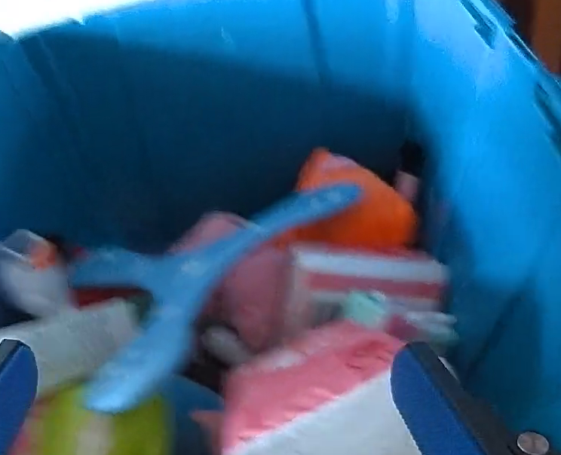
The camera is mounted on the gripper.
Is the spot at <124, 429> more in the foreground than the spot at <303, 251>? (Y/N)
Y
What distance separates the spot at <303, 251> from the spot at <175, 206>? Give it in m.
The estimated distance from the spot at <175, 206> to the spot at <303, 251> is 0.208 m.
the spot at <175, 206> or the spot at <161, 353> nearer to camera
In the comparison between the spot at <175, 206> and the spot at <161, 353>, the closer to the camera is the spot at <161, 353>.
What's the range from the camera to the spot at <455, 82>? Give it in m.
The estimated depth of the spot at <455, 82> from the camera is 0.285 m.
